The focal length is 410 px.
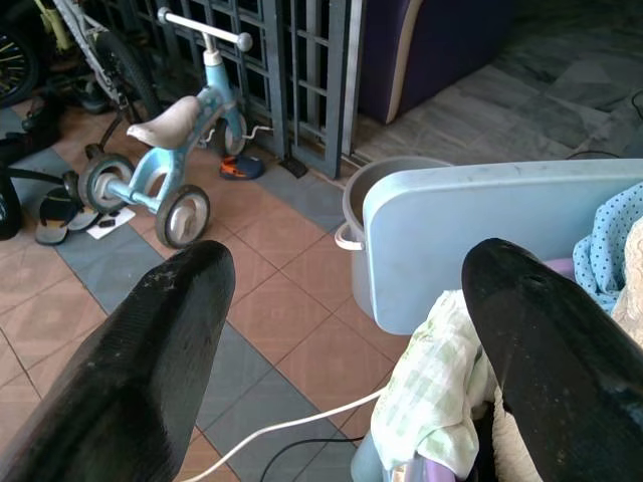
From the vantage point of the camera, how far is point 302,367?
2.906 ft

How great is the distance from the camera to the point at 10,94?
4.644 ft

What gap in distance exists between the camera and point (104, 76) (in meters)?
1.194

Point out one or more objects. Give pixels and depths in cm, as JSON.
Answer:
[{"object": "blue dotted cloth", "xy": [608, 247], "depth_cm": 30.2}, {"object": "pale green checked cloth", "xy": [431, 387], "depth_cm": 25.4}]

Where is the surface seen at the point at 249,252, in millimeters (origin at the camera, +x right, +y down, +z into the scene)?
(-200, 32, 1068)

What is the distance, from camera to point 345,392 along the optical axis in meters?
0.857

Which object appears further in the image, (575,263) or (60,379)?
(575,263)

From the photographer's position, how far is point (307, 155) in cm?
125.8

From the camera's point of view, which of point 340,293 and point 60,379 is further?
point 340,293

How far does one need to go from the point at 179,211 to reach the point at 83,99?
2.481 ft

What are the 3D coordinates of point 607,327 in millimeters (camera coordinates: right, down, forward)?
(44, 14, 63)

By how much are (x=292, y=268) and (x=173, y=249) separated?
307 mm

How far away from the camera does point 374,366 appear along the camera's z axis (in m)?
0.891

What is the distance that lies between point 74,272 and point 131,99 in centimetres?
54.3

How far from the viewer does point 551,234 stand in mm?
337

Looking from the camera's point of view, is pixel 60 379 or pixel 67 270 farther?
pixel 67 270

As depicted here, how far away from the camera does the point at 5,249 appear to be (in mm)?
1059
